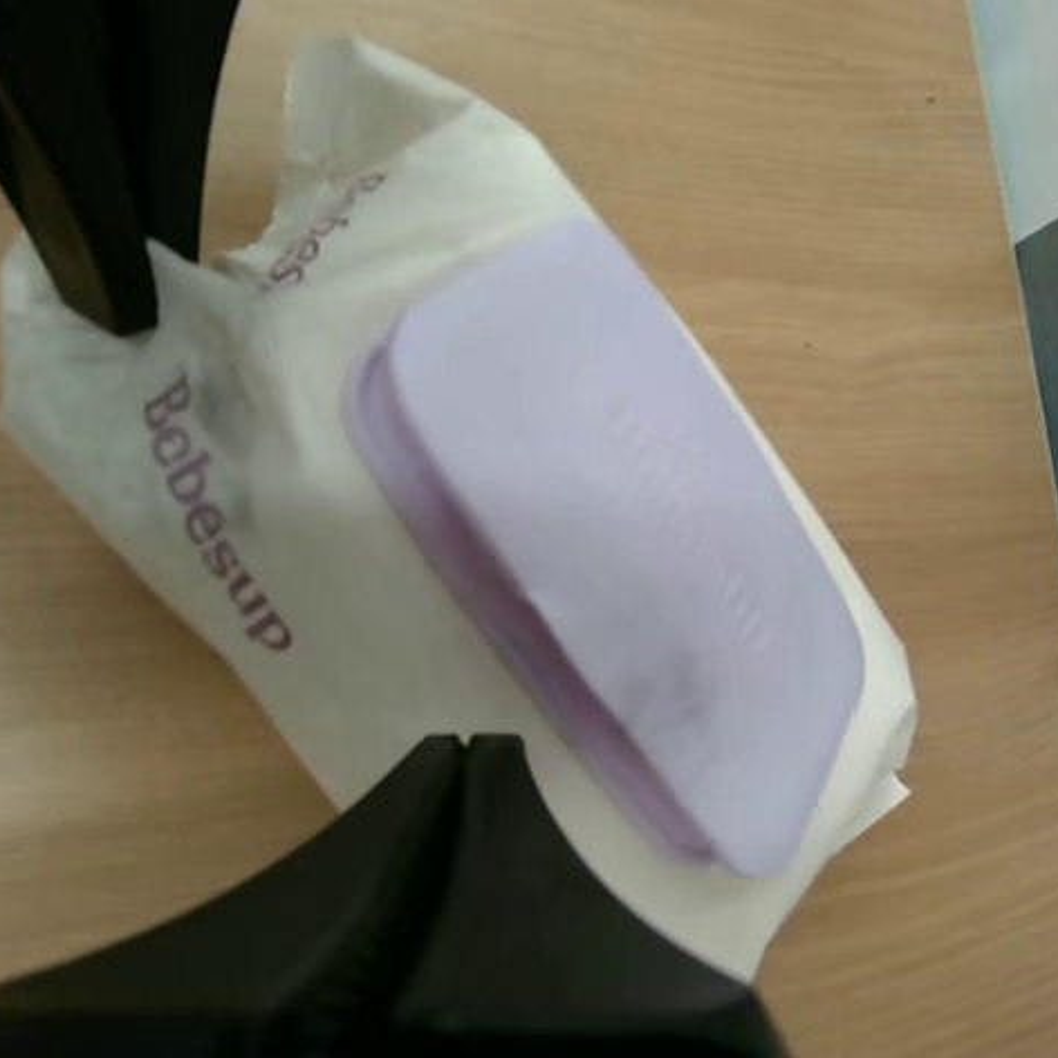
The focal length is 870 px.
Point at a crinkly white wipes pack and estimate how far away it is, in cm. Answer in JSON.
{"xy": [205, 440], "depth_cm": 13.9}
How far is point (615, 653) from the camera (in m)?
0.146
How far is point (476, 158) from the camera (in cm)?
17.0
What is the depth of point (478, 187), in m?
0.166
